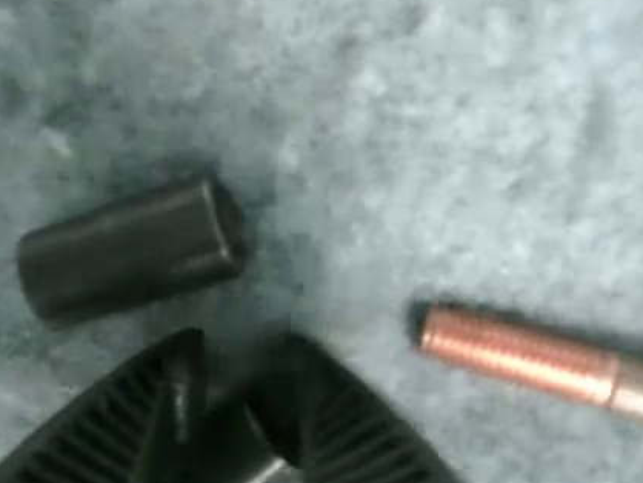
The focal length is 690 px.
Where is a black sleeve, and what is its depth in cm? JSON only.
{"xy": [131, 248], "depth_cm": 12.7}
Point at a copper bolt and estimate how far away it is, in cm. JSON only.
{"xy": [566, 362], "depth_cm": 12.4}
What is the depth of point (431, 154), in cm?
13.1
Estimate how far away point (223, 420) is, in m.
0.127
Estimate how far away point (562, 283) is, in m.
0.130
